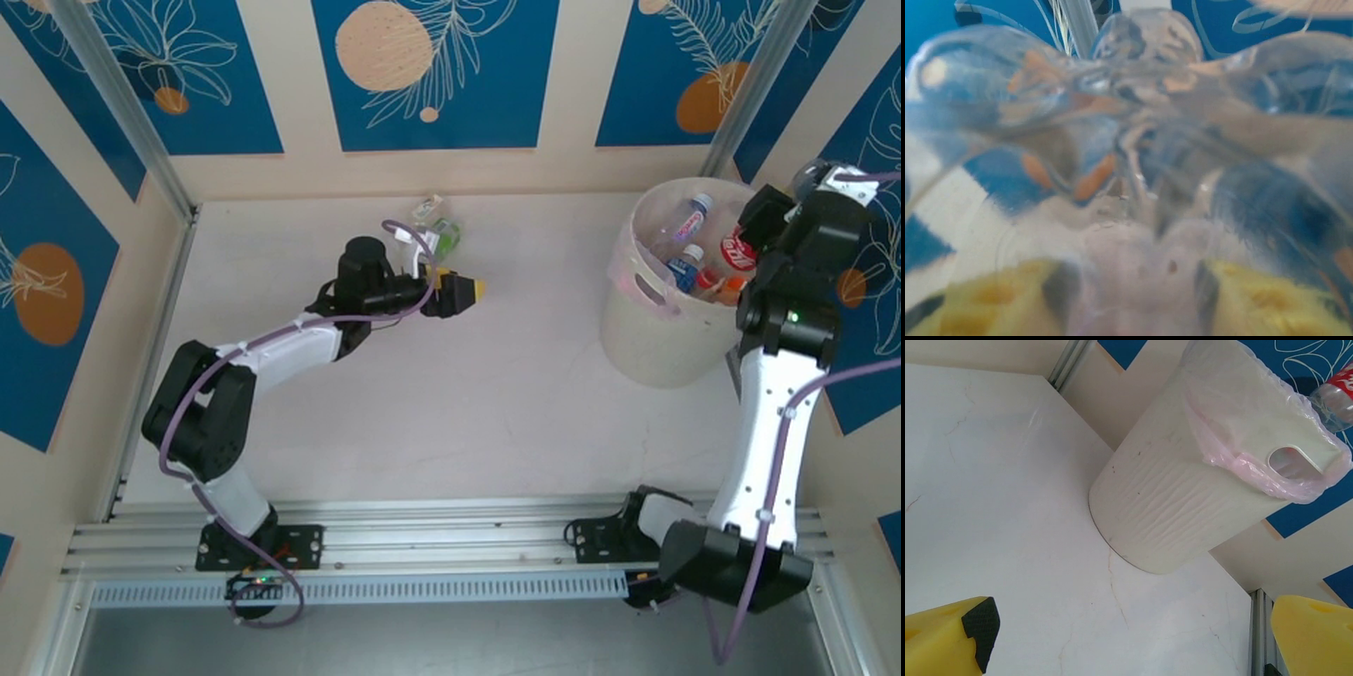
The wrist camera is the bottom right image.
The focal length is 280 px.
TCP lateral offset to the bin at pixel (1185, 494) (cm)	6.5 right
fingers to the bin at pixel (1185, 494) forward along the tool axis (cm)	24.4
